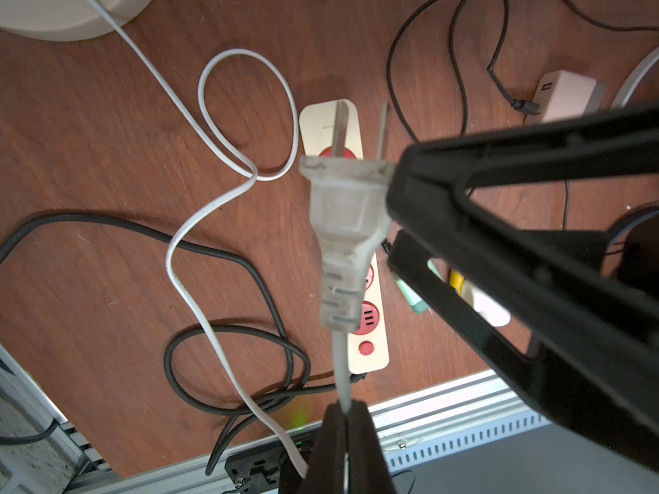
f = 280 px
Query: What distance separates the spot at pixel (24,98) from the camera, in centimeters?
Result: 23.5
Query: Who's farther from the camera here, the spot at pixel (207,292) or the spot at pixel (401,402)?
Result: spot at pixel (401,402)
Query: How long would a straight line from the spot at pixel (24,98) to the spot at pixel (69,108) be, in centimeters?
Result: 3.1
